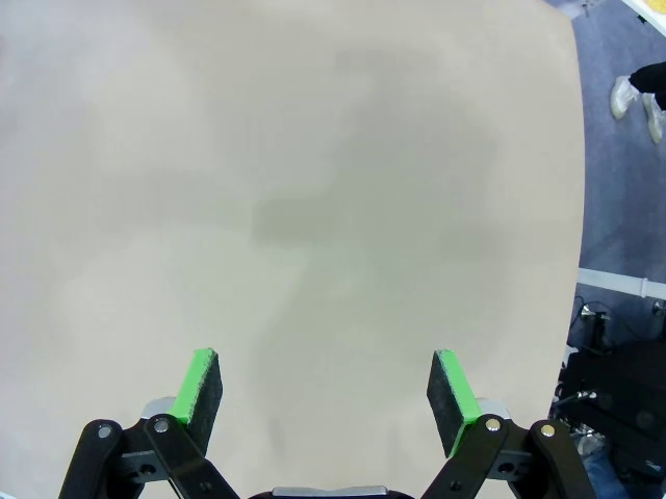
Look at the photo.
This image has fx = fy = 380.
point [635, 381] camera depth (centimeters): 93.5
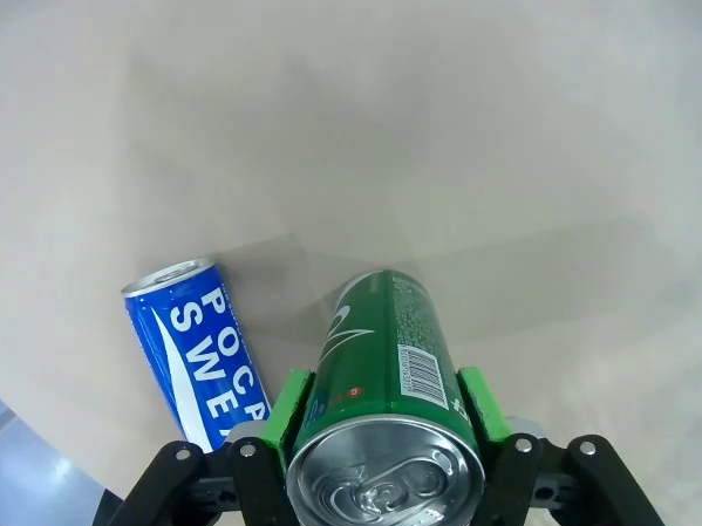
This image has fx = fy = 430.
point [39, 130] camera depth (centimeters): 20.5
